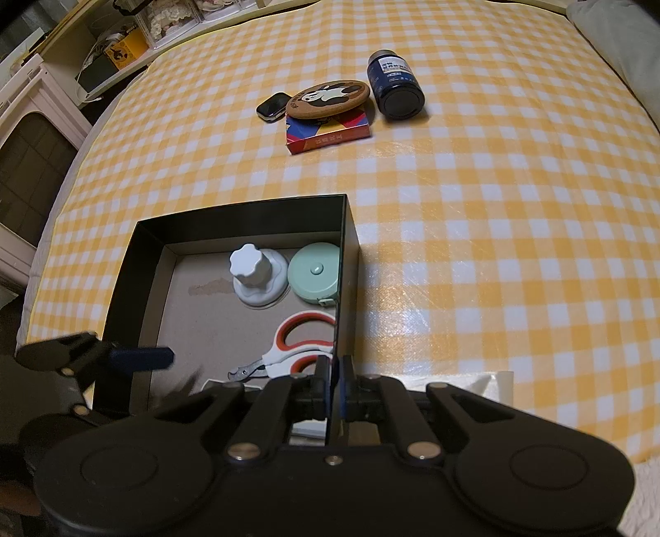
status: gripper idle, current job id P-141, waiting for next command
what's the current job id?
the current job id is P-141.
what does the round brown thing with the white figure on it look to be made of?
wood, by the look of it
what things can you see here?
there's an open black box holding scissors, a round green thing and a white knobbed thing, plus a dark bottle, a small colourful box, a round brown disc and a small black object on a checked cloth.
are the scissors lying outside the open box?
no, they're inside it
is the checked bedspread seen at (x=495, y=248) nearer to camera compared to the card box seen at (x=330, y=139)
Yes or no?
yes
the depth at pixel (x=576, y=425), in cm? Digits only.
16.2
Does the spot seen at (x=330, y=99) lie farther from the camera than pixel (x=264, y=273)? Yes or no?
yes
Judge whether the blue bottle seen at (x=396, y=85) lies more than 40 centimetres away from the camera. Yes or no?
no
